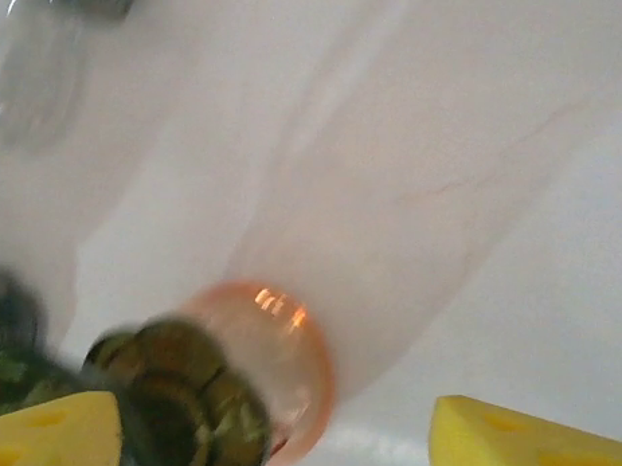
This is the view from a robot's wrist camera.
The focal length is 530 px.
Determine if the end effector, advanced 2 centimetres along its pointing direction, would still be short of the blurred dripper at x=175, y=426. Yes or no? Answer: Yes
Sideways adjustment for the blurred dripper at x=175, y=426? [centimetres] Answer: 3.0 centimetres to the left
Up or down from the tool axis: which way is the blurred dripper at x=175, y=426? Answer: Down
